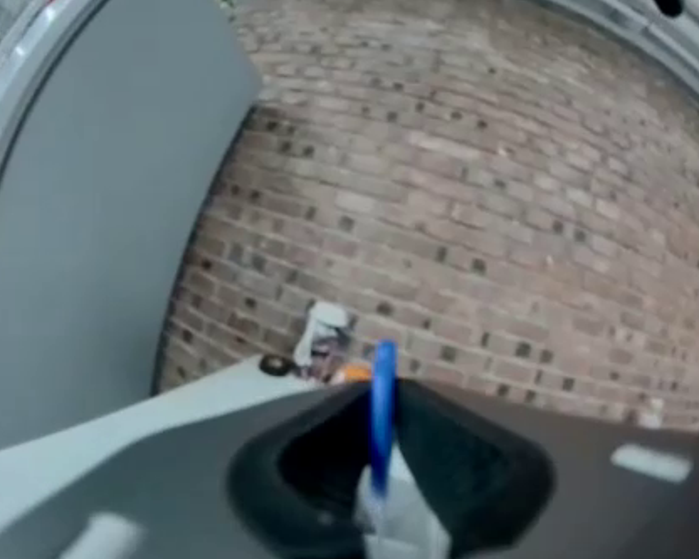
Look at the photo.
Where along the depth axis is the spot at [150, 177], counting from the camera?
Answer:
0.456 metres.
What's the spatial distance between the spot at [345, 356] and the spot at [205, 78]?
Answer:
Estimated: 0.754 metres.
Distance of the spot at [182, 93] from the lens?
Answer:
Its depth is about 0.424 metres.
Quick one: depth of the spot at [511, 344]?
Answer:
0.555 metres, roughly.
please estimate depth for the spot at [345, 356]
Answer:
Approximately 0.624 metres.
